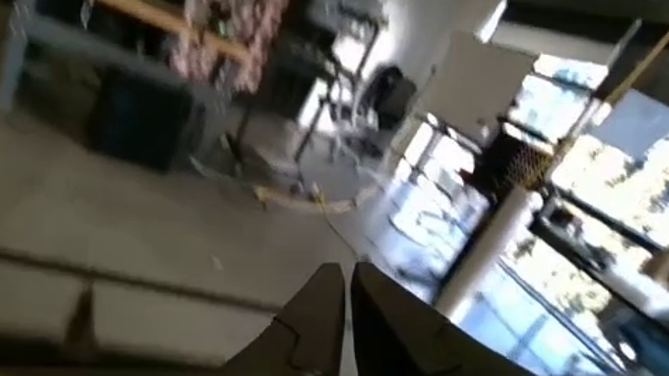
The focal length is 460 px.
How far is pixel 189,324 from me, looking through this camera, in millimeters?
Approximately 1591 millimeters.
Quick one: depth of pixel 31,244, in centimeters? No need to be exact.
It's roughly 156 centimeters from the lens.
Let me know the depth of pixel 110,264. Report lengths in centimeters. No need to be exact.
167 centimeters, roughly.
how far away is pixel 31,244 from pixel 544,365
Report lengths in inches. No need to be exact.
Best guess: 116 inches.
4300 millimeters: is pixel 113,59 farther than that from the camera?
No.
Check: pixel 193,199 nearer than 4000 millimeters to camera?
Yes.
